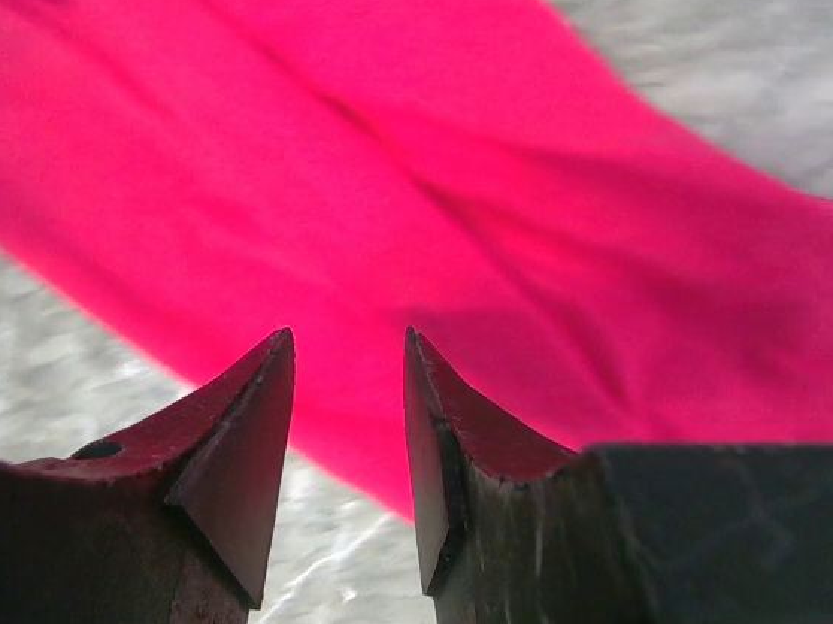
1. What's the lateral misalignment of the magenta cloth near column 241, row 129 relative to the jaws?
Left by 3.6 cm
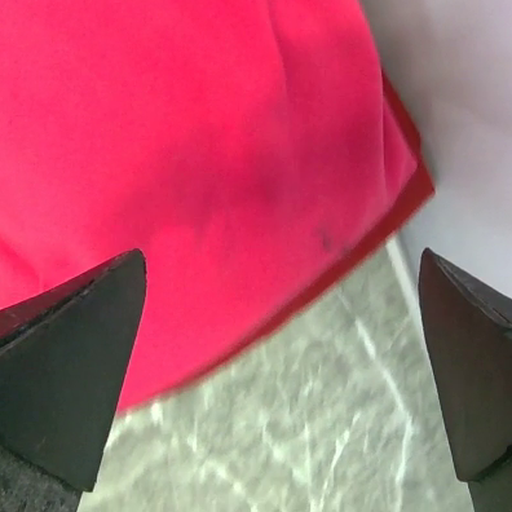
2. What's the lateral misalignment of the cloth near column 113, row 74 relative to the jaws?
Left by 7.1 cm
